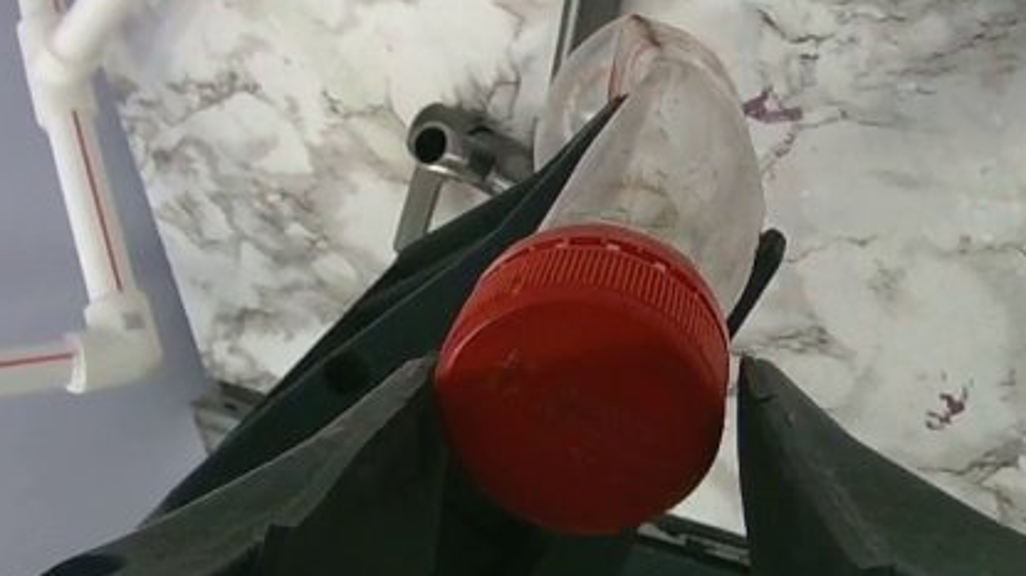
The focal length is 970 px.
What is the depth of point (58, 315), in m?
0.69
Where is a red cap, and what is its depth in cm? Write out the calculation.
Pixel: (584, 362)
Opposite edges: (521, 516), (657, 244)
Span in pixels = √((657 - 521)² + (516 - 244)²) = 304 px
True span ≈ 4.2 cm
Depth = focal length · true span / span in pixels = 970 · 4.2 / 304 = 13.4 cm
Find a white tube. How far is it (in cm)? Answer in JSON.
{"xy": [13, 372], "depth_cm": 49.8}
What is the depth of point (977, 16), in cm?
31.2
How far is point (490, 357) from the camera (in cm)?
12.6
